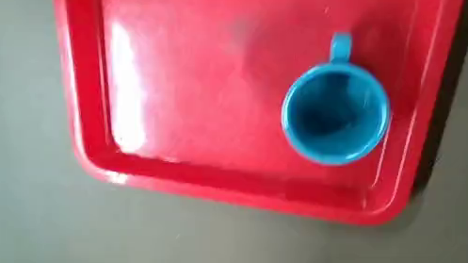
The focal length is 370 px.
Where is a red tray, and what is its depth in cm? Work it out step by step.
Location: (222, 192)
Edges: (63, 72), (459, 72)
Span in pixels = 459 − 63 = 396 px
Real span ≈ 35.5 cm
Depth = focal length × real span / span in pixels = 370 × 35.5 / 396 = 33.2 cm
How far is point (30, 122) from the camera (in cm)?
41.6
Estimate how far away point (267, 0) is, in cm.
31.2
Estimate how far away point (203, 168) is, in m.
0.386
